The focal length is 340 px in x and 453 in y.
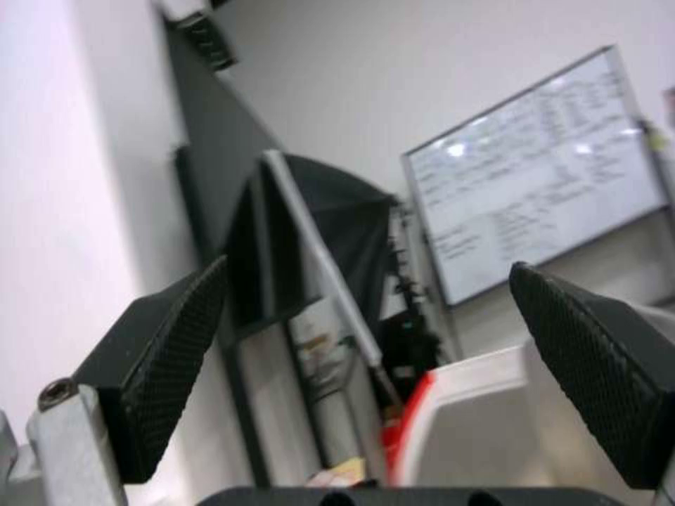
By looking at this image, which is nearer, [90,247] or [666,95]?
[90,247]

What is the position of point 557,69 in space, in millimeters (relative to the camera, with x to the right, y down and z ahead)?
(1518, -946, 2309)

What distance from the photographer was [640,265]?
2289mm

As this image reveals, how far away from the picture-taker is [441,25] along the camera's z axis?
247.3 centimetres

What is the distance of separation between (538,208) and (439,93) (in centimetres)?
90.4

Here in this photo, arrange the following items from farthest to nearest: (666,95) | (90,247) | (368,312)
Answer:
(666,95)
(368,312)
(90,247)

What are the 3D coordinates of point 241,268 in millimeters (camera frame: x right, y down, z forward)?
(-228, 26, 816)

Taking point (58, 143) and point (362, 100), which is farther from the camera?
point (362, 100)

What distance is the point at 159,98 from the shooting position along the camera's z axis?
3.376ft

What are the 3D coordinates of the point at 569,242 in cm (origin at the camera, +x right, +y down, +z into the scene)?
(151.2, -5.2, 219.2)

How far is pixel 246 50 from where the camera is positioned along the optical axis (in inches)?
108.72

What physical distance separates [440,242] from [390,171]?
1.801 feet

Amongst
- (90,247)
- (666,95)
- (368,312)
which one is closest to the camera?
(90,247)

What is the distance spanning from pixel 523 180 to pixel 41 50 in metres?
2.392

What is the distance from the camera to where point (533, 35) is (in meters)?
2.343

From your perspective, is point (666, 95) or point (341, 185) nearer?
point (341, 185)

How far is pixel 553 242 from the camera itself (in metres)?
2.203

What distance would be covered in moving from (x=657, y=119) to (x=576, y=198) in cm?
65.5

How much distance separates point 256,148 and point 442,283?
157.5 cm

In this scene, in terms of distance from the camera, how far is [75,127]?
2.538 ft

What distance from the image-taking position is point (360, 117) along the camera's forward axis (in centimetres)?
257.6

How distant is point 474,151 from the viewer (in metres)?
2.278

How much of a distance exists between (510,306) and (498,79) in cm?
121.5
